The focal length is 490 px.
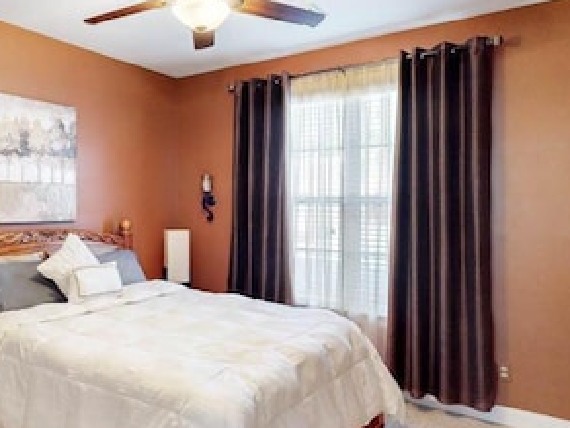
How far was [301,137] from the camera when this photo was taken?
422 centimetres

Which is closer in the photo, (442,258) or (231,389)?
(231,389)

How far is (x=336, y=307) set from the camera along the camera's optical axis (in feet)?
13.4

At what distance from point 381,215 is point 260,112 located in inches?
51.8

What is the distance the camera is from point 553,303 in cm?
353

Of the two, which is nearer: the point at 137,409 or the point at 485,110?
the point at 137,409

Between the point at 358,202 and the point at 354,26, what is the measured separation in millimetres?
1289

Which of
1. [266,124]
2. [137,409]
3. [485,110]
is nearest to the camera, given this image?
[137,409]

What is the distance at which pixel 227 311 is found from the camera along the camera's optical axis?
296cm

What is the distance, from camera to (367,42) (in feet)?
13.1

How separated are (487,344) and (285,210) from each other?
5.44 feet

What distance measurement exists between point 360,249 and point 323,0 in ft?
5.99

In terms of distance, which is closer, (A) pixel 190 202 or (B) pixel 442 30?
(B) pixel 442 30

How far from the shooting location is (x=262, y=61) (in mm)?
4381

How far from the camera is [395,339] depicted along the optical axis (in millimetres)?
3812

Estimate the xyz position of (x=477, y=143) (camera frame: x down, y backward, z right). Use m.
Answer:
(-0.46, -3.56, 1.15)

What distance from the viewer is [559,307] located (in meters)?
3.52

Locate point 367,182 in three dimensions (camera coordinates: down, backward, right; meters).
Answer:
(-0.24, -4.00, 0.56)

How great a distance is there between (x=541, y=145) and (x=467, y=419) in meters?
1.82

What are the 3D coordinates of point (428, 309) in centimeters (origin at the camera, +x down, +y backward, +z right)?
(65, -372, 90)

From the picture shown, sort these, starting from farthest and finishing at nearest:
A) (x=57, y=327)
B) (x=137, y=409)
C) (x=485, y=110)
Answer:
1. (x=485, y=110)
2. (x=57, y=327)
3. (x=137, y=409)

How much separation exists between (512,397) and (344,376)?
5.23 feet

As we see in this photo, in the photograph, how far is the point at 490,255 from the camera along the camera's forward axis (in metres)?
3.61
